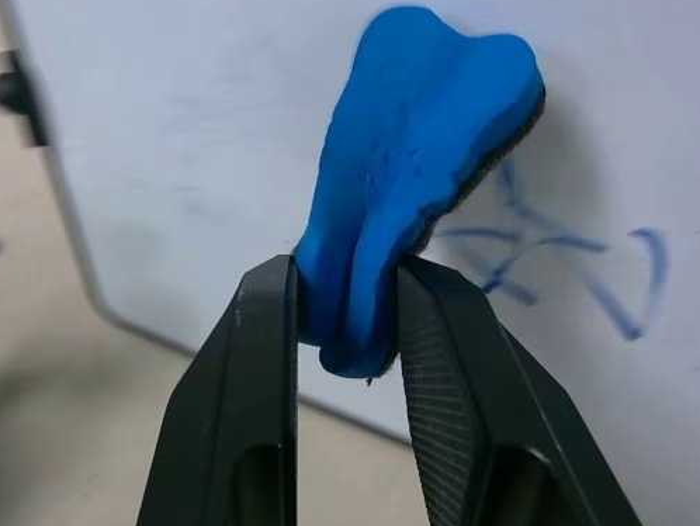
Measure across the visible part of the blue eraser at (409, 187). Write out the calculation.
Physical size ≈ 6.6 cm
Endpoints: (341, 374), (465, 36)
Size in pixels = sqrt((465 - 341)^2 + (374 - 36)^2) = 360 px
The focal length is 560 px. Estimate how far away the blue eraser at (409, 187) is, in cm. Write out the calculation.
Distance = focal length * physical size / size in pixels = 560 * 6.6 / 360 = 10.3 cm
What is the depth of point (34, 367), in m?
0.232
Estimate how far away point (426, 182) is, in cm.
9.6
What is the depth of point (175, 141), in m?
0.172
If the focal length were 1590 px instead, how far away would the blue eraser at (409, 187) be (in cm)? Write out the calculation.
Distance = focal length * physical size / size in pixels = 1590 * 6.6 / 360 = 29.1 cm
